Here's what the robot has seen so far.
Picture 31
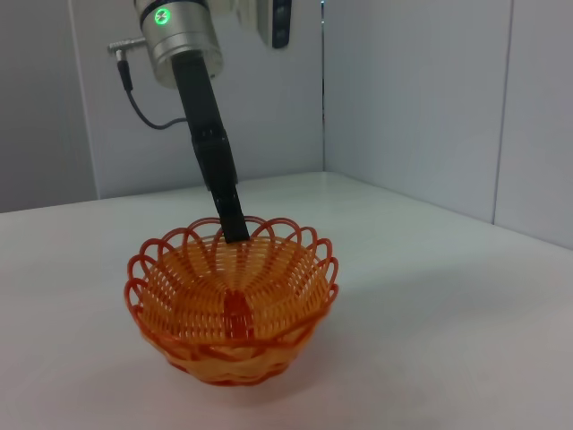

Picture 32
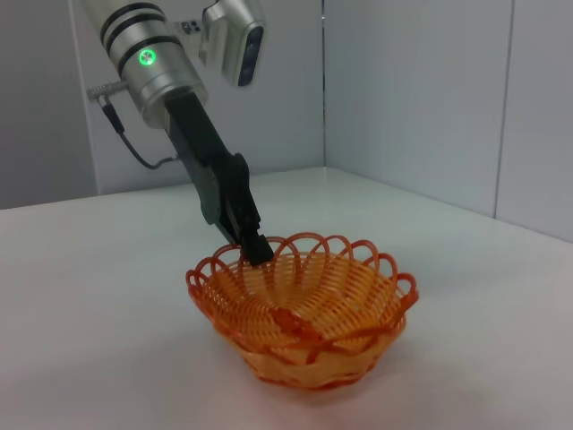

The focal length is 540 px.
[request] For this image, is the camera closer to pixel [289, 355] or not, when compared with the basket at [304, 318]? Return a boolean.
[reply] true
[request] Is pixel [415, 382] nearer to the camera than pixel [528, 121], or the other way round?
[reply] pixel [415, 382]
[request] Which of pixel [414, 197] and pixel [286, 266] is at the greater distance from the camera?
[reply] pixel [414, 197]
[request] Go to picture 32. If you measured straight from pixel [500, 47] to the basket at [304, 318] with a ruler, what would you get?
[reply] 40.1 cm
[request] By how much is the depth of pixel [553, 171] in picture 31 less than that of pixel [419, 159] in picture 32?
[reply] 18.6 cm
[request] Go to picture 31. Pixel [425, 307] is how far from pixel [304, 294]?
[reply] 11.3 cm
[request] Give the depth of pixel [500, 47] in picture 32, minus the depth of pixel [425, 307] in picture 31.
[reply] 15.9 cm
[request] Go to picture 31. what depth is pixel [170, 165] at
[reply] 86.4 cm
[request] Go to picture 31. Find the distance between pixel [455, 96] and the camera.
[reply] 67.3 cm
